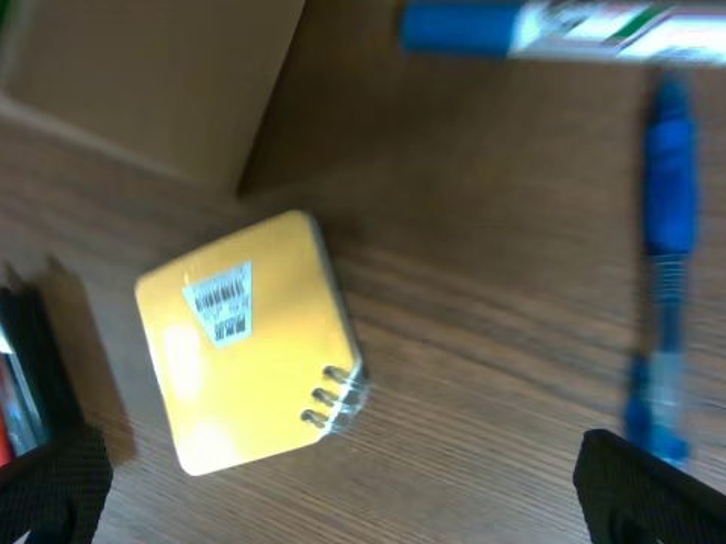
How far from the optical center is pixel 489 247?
0.173m

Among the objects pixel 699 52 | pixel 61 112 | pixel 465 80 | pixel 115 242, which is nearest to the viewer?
pixel 61 112

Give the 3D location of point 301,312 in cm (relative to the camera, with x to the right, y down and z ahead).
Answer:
(-2.2, 1.4, 17.2)

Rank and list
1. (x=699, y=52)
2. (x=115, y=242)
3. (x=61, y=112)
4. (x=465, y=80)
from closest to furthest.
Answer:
(x=61, y=112) < (x=699, y=52) < (x=465, y=80) < (x=115, y=242)

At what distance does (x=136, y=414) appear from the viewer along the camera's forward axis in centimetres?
20.4

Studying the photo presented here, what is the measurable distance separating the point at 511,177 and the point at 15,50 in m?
0.145

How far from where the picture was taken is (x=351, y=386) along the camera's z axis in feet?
0.552

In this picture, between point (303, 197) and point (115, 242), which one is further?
point (115, 242)

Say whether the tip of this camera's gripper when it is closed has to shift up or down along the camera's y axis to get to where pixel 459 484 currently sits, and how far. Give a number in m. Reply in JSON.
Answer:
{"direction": "down", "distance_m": 0.039}

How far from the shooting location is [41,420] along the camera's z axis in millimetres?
195

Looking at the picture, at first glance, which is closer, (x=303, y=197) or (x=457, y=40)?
(x=457, y=40)

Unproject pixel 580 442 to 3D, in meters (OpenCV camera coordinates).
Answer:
(0.071, 0.056, 0.162)

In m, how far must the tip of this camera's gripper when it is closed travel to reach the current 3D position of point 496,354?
0.090

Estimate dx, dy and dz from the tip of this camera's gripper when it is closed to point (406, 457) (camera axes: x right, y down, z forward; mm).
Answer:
(19, 32, 81)

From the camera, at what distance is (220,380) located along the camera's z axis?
0.179 metres

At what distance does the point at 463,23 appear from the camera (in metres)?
0.166

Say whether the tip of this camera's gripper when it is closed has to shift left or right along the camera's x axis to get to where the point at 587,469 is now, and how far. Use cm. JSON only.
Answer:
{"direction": "right", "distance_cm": 4.6}

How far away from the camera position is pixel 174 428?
0.184 metres

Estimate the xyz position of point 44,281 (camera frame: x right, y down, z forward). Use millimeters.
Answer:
(-147, 5, 220)

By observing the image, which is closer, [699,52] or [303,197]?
[699,52]

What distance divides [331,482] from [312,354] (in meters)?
0.051

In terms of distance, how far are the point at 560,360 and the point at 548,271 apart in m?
0.030

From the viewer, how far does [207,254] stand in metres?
0.183

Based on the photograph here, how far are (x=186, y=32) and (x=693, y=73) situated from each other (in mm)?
159

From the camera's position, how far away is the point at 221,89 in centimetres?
16.4

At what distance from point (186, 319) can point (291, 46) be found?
0.116m

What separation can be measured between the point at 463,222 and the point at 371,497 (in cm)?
10.5
